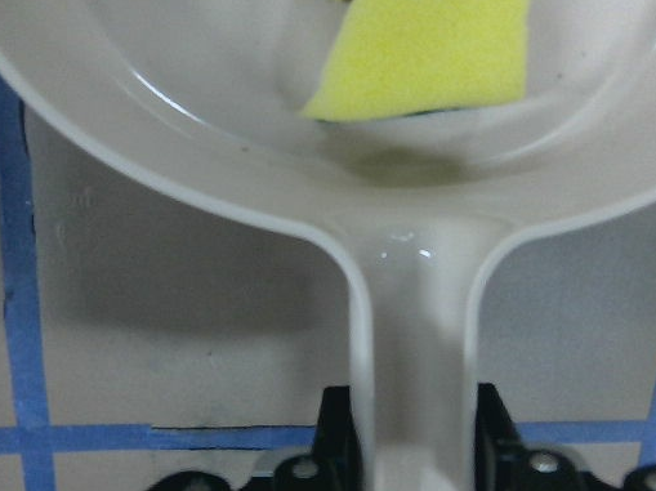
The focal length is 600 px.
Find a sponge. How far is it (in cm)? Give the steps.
Location: (414, 49)
Edges: (330, 54), (526, 54)
Size in pixels = 526 - 330 = 196 px
Physical size ≈ 5.6 cm
Depth = focal length · physical size / size in pixels = 600 · 5.6 / 196 = 17.1 cm
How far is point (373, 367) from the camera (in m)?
0.138
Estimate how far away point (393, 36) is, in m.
0.167
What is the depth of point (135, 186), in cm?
19.1
